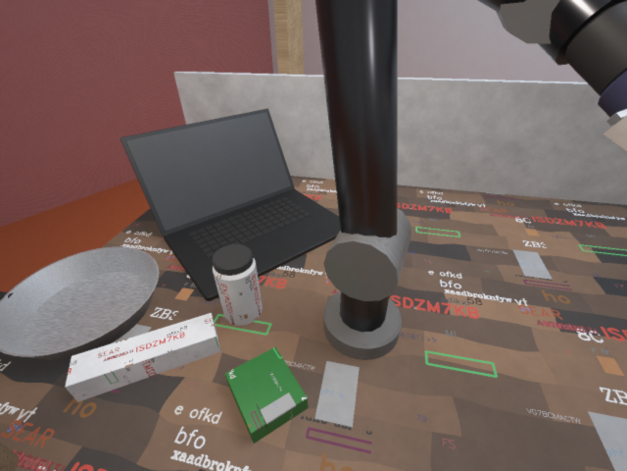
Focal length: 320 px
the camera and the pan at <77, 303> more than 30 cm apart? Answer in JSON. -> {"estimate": true}
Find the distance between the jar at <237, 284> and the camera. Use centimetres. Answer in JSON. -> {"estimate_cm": 45.8}
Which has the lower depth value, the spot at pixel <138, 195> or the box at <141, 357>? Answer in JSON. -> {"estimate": "box at <141, 357>"}
